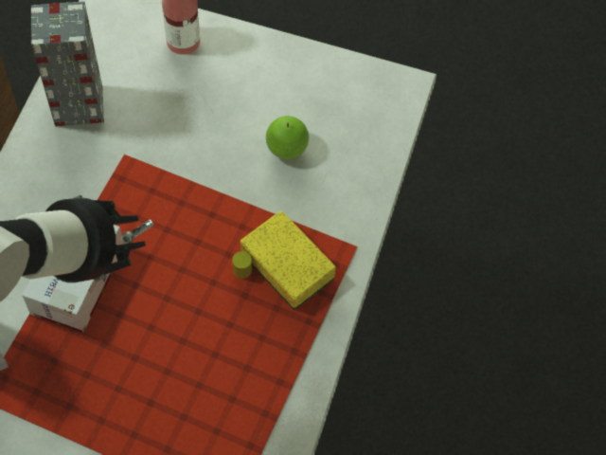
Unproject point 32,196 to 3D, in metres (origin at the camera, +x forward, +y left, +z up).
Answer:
(1.605, 0.365, 0.042)

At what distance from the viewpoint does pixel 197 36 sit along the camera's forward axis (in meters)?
1.706

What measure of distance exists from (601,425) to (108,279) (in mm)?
1223

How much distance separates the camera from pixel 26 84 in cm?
270.5

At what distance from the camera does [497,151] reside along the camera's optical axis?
104.61 inches

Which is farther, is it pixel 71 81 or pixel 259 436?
pixel 71 81

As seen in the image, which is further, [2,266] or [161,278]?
[161,278]

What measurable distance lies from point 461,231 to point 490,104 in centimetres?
34.0

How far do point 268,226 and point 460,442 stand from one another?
962 millimetres

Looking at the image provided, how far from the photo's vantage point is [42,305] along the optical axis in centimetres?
147.6

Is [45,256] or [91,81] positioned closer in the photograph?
[45,256]

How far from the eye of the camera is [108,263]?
1.188 m

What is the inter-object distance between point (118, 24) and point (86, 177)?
0.262 metres

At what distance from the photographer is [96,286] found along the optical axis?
4.924 ft

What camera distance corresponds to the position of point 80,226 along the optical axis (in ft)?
3.818

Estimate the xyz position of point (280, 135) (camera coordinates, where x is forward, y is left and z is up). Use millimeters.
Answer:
(1600, 30, 124)

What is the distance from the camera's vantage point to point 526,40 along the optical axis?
2.804 m
